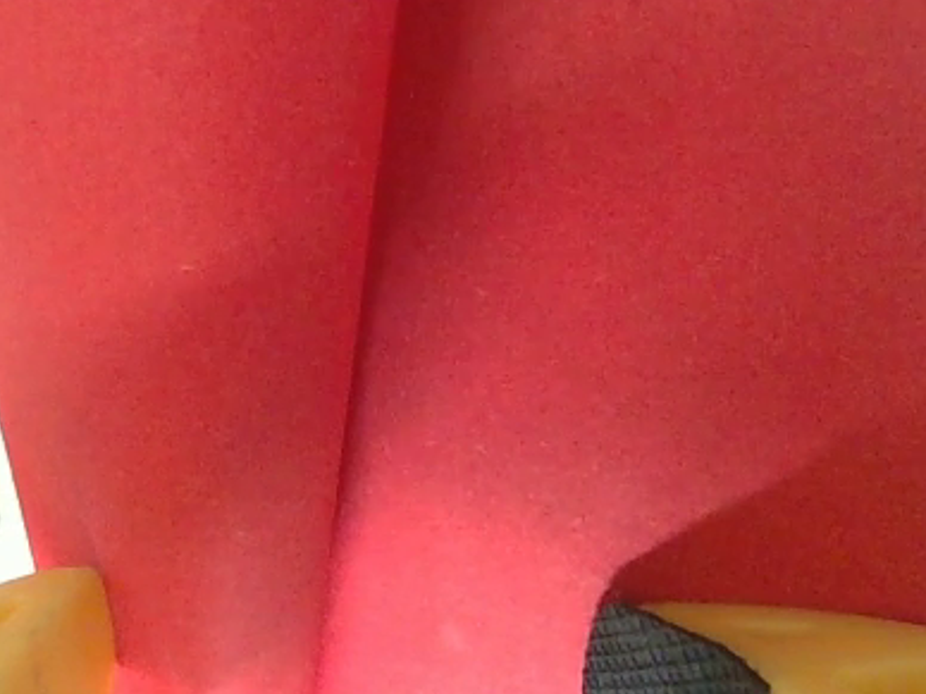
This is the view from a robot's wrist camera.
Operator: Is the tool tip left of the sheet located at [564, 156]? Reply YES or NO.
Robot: YES
